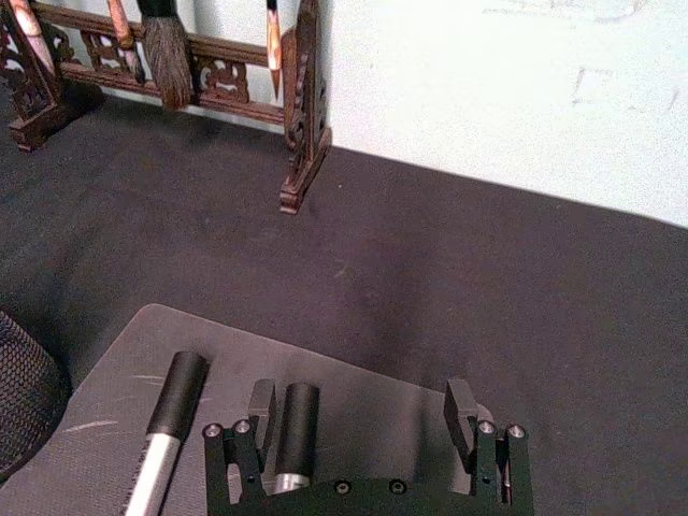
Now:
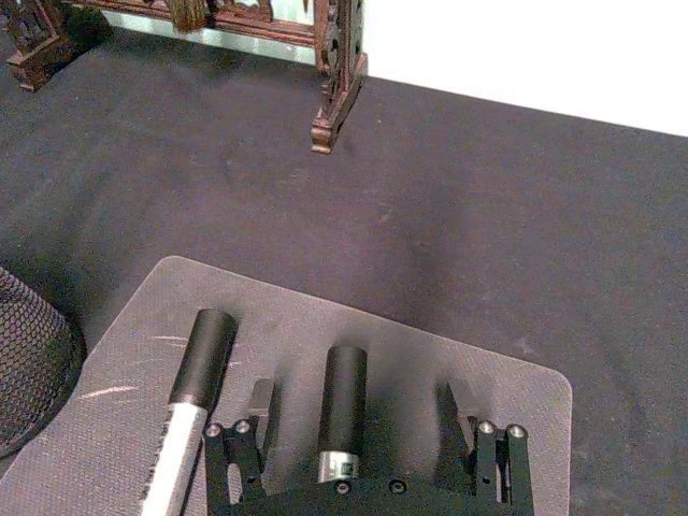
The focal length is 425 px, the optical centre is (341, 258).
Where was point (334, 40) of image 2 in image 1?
[300, 122]
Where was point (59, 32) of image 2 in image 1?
[58, 101]
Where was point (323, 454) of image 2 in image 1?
[279, 476]
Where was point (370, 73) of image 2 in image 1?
[334, 143]
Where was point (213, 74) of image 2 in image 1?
[194, 142]
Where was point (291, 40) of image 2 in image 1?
[264, 118]
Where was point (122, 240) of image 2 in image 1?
[107, 289]
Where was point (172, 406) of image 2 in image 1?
[149, 436]
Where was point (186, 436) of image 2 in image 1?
[160, 463]
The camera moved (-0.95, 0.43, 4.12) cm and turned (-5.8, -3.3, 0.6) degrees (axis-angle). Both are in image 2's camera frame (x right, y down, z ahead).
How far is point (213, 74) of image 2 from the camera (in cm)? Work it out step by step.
Match in image 1: (194, 142)
Lens distortion: small
Corrected for the turn = (194, 142) rotated by (5.8, 3.3, -0.6) degrees = (215, 98)
Shift in y = 98 − 74 = 24 px
Pixels from centre = 98 − 258 = -160 px
Depth = (focal length × move down − pixels from centre × move ahead) ÷ shift = (425 × 0.43 − (-160) × 4.12) ÷ 24 = (182.75 − (-659.2)) ÷ 24 = 841.95 ÷ 24 = 35.1 cm
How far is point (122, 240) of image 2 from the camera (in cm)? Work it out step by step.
Match in image 1: (107, 289)
Lens distortion: small
Corrected for the turn = (107, 289) rotated by (5.8, 3.3, -0.6) degrees = (139, 248)
Shift in x = 139 − 122 = 17 px
Pixels from centre = 139 − 341 = -202 px
Depth = (focal length × move right − pixels from centre × move ahead) ÷ shift = (425 × (-0.95) − (-202) × 4.12) ÷ 17 = (-403.75 − (-832.24)) ÷ 17 = 428.49 ÷ 17 = 25.2 cm
